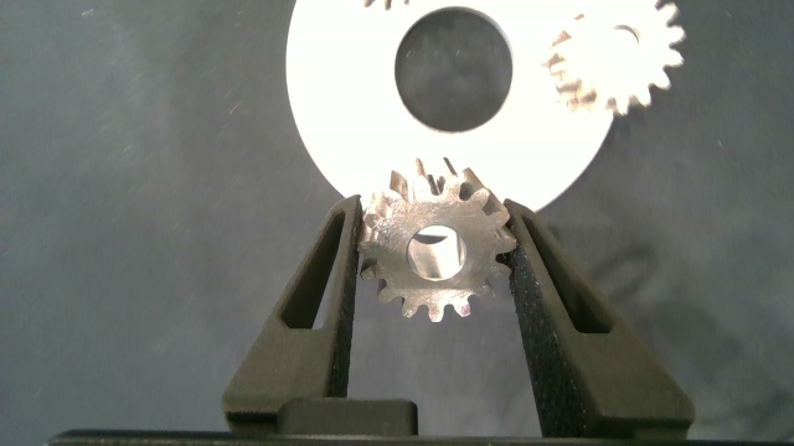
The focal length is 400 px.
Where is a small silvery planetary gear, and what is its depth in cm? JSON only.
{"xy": [444, 265], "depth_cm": 11.2}
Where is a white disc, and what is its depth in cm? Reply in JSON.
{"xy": [527, 153], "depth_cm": 17.9}
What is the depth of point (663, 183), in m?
0.186
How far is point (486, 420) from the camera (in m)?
0.219
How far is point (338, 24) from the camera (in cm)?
16.8
